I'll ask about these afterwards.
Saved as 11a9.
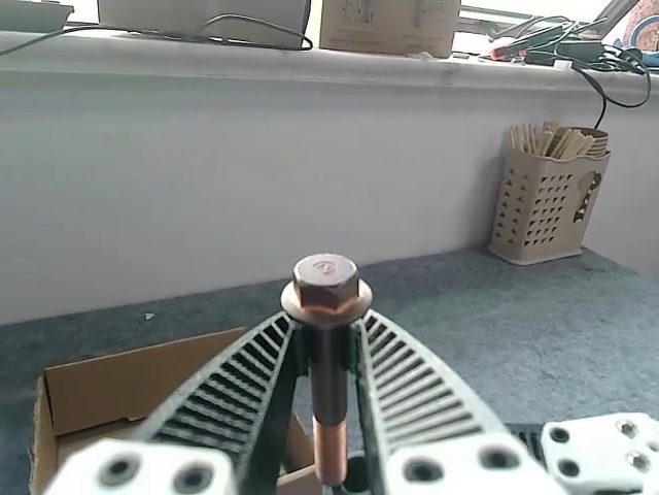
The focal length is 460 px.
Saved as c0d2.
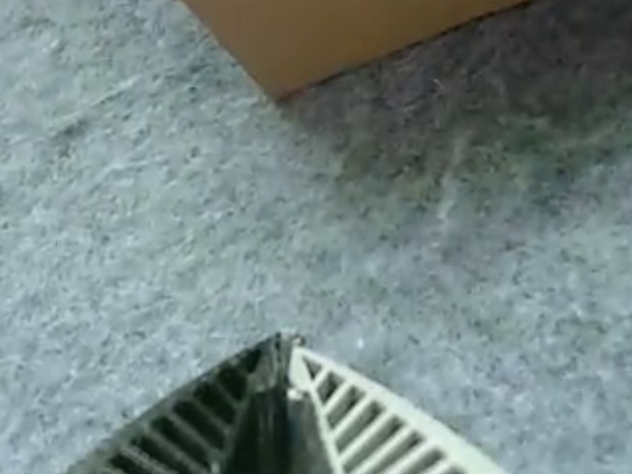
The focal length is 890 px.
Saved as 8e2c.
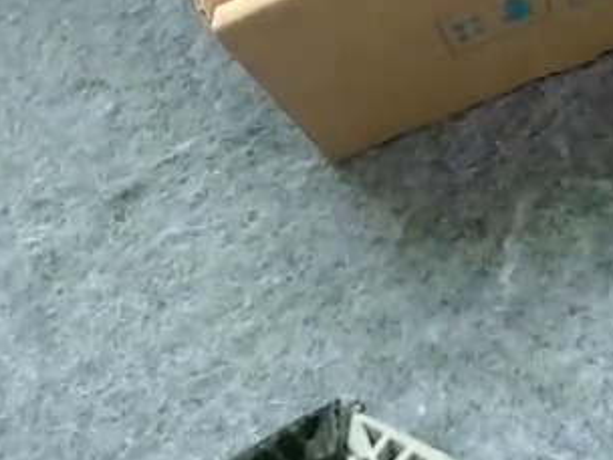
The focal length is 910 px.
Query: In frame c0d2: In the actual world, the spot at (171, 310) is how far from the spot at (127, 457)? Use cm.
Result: 8.3 centimeters
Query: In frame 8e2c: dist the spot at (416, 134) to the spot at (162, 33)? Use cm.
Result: 7.4 centimeters
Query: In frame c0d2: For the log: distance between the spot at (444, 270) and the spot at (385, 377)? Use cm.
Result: 2.3 centimeters
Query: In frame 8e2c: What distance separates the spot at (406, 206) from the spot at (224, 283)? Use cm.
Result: 4.2 centimeters
